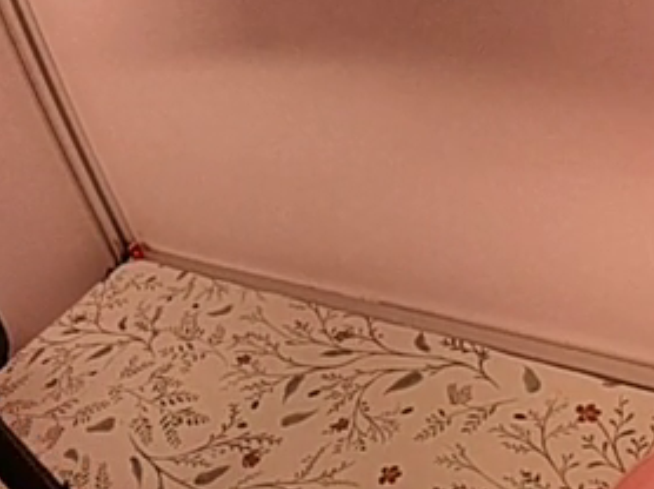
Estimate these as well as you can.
Operator: Find the distance between point [62, 240] and point [603, 19].
1) 0.730 m 2) 1.597 m
Robot: 1) 0.730 m
Operator: How far from the camera would you say point [342, 269] is?
1) 0.379 m 2) 0.747 m 3) 2.897 m 4) 1.471 m
Robot: 2) 0.747 m
Operator: Point [603, 19] is less than 0.77 m from camera, true?
1) Yes 2) No
Robot: 1) Yes
Operator: What distance is there between point [198, 132] and point [342, 269]?
1) 0.194 m 2) 0.025 m 3) 0.050 m 4) 0.098 m
Robot: 1) 0.194 m
Operator: What's the distance from my viewpoint to point [358, 163]?
1) 0.647 m 2) 0.389 m
Robot: 1) 0.647 m
Operator: When you look at this photo, can you tell me which of the two, point [62, 240] or point [554, 424], is positioned farther away from the camera that took it?
1) point [62, 240] 2) point [554, 424]
Robot: 1) point [62, 240]
Operator: How far do you reckon point [50, 128] is from point [358, 163]?
1) 0.461 m 2) 0.721 m 3) 1.130 m
Robot: 1) 0.461 m
